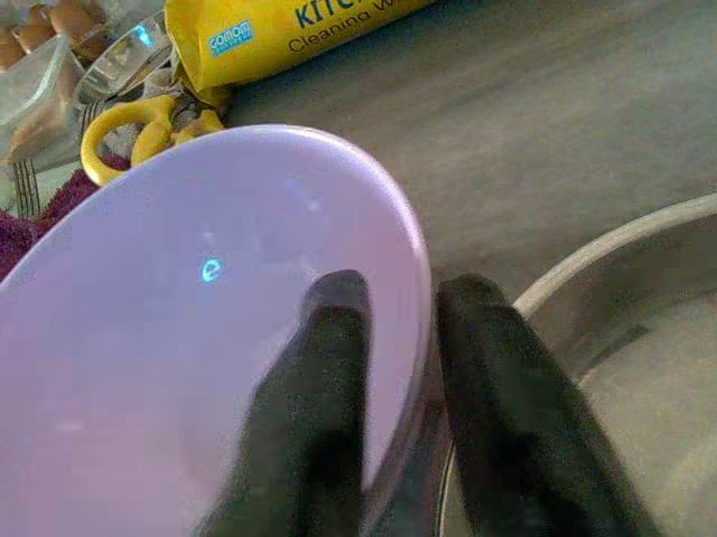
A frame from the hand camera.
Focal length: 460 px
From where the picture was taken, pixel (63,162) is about three hundred twenty-one millimetres away.
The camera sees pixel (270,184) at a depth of one hundred forty-eight millimetres.
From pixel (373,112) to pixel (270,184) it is one hundred one millimetres.
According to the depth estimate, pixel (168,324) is one hundred sixty-seven millimetres from the camera.
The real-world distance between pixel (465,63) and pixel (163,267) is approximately one hundred sixty-five millimetres.
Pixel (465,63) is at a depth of two hundred eighteen millimetres.
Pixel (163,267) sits one hundred sixty-seven millimetres from the camera.
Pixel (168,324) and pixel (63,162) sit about two hundred twenty-seven millimetres from each other.
